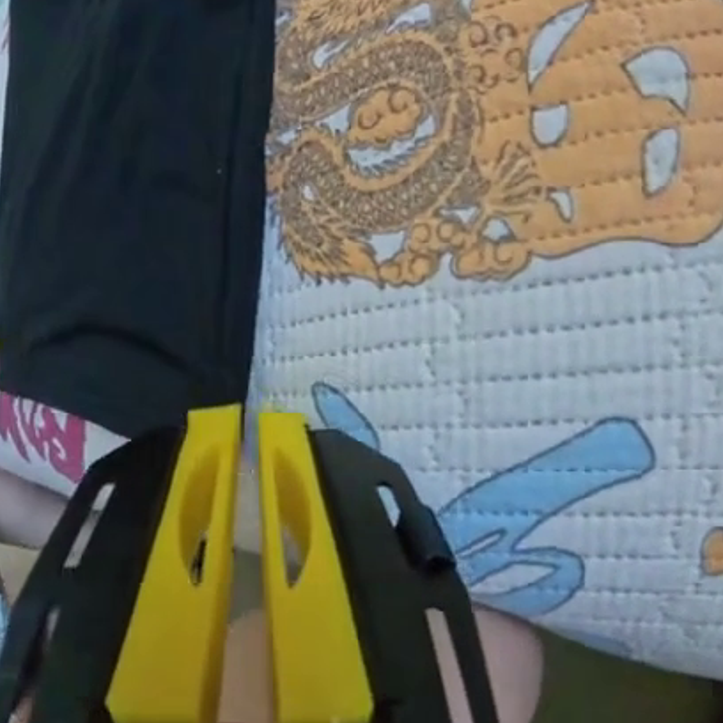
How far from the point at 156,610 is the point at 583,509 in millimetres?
125

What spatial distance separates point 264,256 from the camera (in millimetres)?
195

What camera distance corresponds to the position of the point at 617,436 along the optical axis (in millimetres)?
136

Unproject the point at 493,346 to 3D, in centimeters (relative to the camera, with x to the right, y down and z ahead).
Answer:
(4.0, -0.5, 15.2)

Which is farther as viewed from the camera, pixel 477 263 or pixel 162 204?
pixel 162 204

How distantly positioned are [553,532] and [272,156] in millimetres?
170

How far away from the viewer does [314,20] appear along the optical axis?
0.179 meters

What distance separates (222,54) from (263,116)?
4.1cm

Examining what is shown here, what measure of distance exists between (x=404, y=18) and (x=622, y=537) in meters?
0.184

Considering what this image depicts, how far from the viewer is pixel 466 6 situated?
0.493ft

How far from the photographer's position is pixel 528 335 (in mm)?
148

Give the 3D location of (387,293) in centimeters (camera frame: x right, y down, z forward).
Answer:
(0.9, -2.3, 16.9)

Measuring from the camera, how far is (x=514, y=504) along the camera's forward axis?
0.491 feet

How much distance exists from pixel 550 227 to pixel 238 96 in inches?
5.37

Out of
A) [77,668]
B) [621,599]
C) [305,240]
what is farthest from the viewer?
[305,240]

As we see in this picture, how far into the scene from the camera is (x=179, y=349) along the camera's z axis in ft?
0.682

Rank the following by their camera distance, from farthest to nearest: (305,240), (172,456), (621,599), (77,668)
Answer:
1. (305,240)
2. (621,599)
3. (172,456)
4. (77,668)

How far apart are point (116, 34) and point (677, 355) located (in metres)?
0.269

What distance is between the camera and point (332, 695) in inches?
2.22

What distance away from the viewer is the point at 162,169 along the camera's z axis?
0.210 metres

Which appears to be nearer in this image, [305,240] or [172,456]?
[172,456]

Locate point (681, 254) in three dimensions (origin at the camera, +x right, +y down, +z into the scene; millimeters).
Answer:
(90, -31, 127)

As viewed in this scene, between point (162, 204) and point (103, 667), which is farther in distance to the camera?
point (162, 204)
